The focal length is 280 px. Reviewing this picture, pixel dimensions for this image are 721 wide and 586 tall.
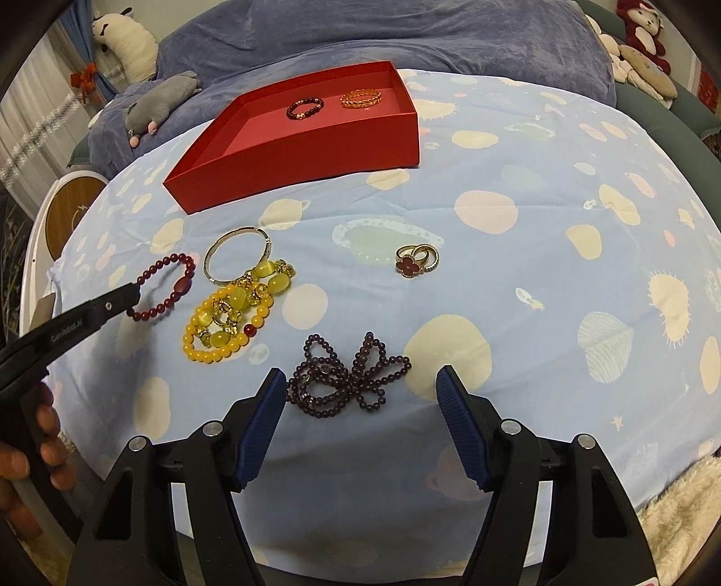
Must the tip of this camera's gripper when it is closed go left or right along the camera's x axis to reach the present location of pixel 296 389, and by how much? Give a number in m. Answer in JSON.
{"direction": "left", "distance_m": 0.035}

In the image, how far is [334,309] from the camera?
0.162 meters

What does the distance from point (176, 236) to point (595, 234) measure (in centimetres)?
37.4

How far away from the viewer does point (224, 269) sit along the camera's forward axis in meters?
0.195

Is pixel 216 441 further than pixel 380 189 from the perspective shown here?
No

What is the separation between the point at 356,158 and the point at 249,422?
0.662ft

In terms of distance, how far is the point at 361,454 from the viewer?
0.392 ft

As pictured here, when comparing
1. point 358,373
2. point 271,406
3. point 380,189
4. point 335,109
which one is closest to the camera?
point 271,406

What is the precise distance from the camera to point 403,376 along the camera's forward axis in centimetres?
13.5

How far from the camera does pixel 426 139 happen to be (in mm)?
234

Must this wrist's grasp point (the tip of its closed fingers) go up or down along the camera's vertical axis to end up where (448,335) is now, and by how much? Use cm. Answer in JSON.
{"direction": "up", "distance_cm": 2.0}

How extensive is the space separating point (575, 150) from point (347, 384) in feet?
1.063

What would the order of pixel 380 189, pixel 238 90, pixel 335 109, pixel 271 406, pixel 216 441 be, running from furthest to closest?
pixel 238 90, pixel 335 109, pixel 380 189, pixel 271 406, pixel 216 441

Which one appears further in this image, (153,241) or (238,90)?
(238,90)

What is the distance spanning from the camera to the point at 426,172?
0.677ft

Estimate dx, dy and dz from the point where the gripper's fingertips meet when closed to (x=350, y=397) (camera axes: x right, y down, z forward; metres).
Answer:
(-0.007, 0.010, 0.005)

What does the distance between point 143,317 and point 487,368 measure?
245 mm

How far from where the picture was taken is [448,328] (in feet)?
0.467

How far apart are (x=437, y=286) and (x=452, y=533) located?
133 mm

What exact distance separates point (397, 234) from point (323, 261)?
52 mm

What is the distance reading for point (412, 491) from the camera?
0.350ft

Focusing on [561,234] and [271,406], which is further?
[561,234]

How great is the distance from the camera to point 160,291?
200 mm

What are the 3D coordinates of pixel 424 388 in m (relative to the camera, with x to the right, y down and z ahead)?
(0.030, 0.041, 0.130)

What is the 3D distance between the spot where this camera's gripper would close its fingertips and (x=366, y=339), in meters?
0.022

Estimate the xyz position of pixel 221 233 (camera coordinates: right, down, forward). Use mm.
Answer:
(-123, -61, 216)

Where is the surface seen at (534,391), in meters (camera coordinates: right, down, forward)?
(0.087, 0.044, 0.117)
